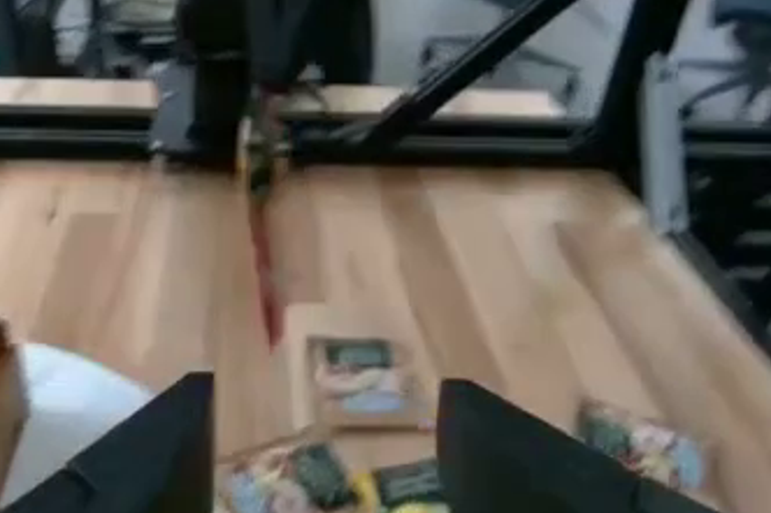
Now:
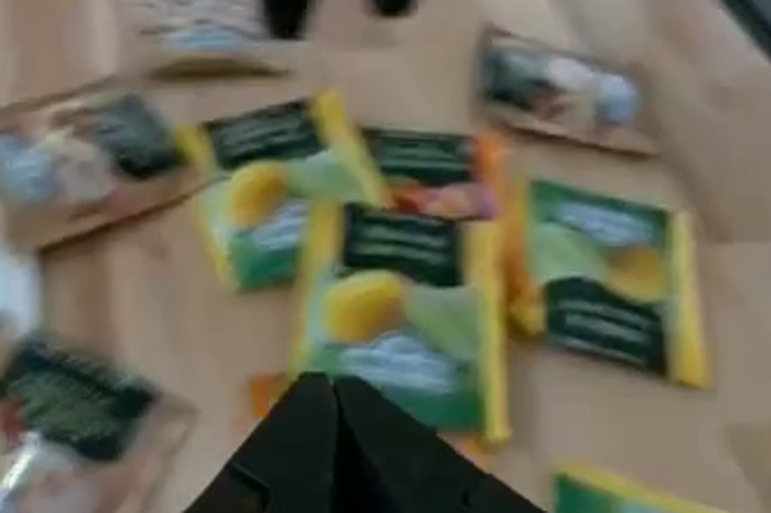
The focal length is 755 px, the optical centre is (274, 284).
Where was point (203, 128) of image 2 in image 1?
[371, 474]
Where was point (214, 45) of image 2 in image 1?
[379, 408]
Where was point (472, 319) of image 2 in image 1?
out of view
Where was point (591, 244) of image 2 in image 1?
out of view
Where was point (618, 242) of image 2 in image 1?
out of view
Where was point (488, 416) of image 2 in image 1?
out of view
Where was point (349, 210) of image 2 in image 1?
out of view
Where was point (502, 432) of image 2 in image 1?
out of view
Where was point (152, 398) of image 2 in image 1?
out of view
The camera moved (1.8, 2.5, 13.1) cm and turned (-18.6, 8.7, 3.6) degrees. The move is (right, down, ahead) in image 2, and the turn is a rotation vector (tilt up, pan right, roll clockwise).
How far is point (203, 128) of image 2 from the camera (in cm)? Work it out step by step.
Same point in image 1: (371, 474)
Lens distortion: small
Corrected for the turn = (371, 474) rotated by (18.6, -8.7, -3.6) degrees = (258, 221)
Shift in y = 221 - 128 = 93 px
Pixels from centre = 221 - 284 = -63 px
Depth = (focal length * move down - pixels from centre * move ahead) / shift = (755 * 2.5 - (-63) * 13.1) / 93 = (1887.5 - (-825.3)) / 93 = 2712.8 / 93 = 29.2 cm
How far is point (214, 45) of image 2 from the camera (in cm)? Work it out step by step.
Same point in image 1: (379, 408)
Lens distortion: small
Corrected for the turn = (379, 408) rotated by (18.6, -8.7, -3.6) degrees = (263, 157)
Shift in y = 157 - 45 = 112 px
Pixels from centre = 157 - 284 = -127 px
Depth = (focal length * move down - pixels from centre * move ahead) / shift = (755 * 2.5 - (-127) * 13.1) / 112 = (1887.5 - (-1663.7)) / 112 = 3551.2 / 112 = 31.7 cm
